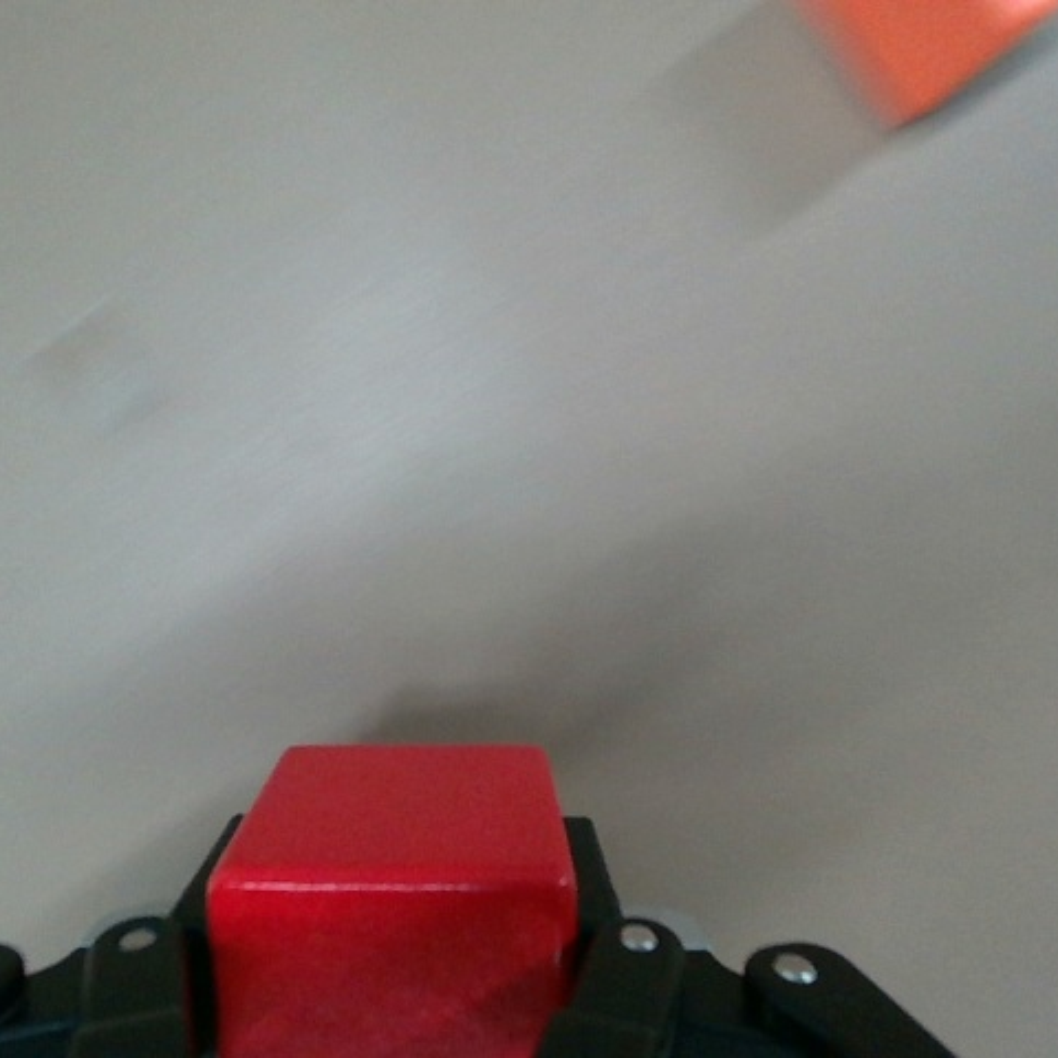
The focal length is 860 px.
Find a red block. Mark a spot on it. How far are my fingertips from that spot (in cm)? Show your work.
Where the fingertips would meet: at (409, 861), depth: about 16.4 cm
Red block: at (395, 915), depth: about 10.6 cm
Ahead = object depth - fingertip depth = 10.6 - 16.4 = -5.8 cm
Right of the fingertips: about 0.2 cm
Down from the fingertips: about -1.5 cm
Total distance = sqrt(ahead^2 + right^2 + down^2) = sqrt((-5.8)^2 + 0.2^2 + (-1.5)^2) = 6.0 cm
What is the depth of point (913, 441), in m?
0.232
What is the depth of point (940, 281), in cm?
23.2
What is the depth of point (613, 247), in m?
0.227
